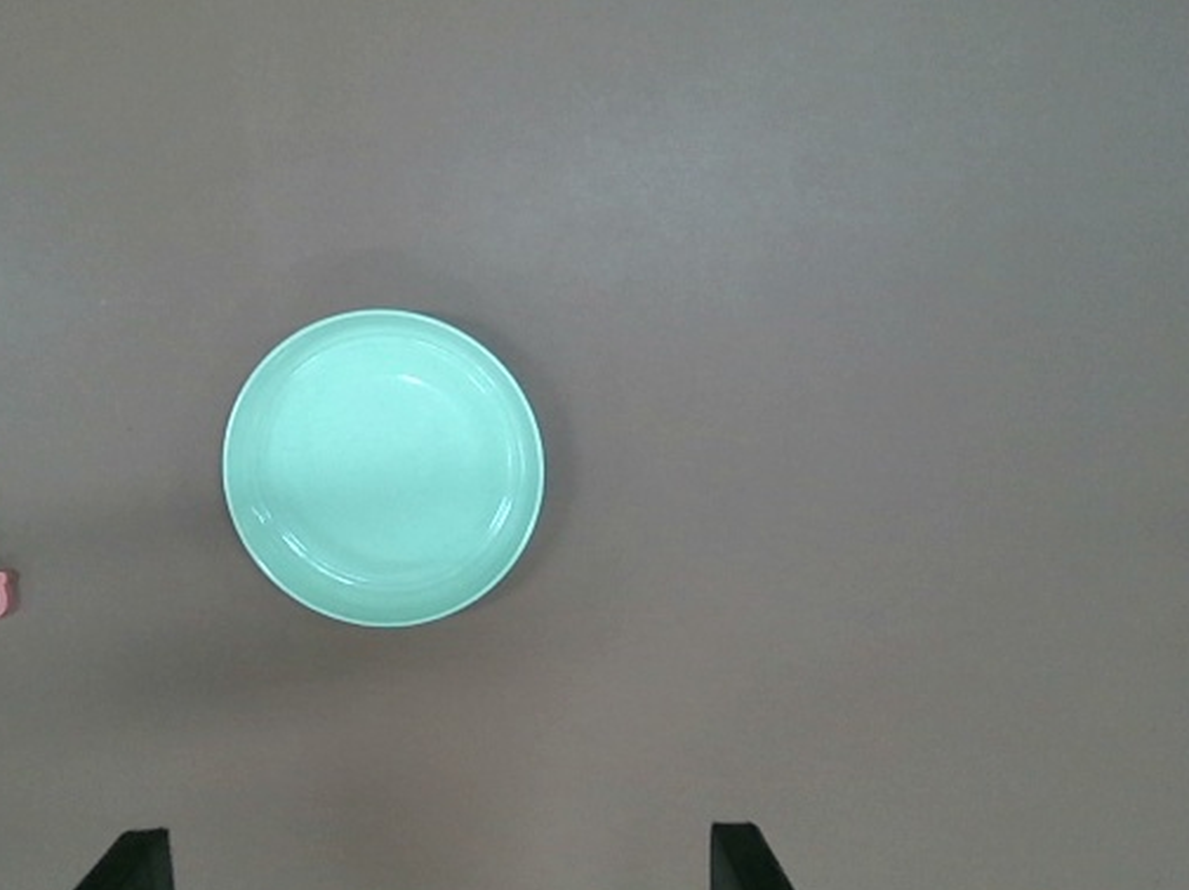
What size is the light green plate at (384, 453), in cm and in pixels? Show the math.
Physical size ≈ 19.7 cm
Opposite edges: (224, 468), (542, 468)
Apparent size = 542 - 224 = 318 px
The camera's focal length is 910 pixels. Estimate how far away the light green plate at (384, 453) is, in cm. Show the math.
Distance = focal length × physical size / apparent size = 910 × 19.7 / 318 = 56.4 cm
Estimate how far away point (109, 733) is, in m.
0.628
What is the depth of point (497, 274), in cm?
56.5
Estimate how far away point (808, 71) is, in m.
0.541
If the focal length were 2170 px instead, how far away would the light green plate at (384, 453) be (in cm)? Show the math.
Distance = focal length × physical size / apparent size = 2170 × 19.7 / 318 = 134.4 cm
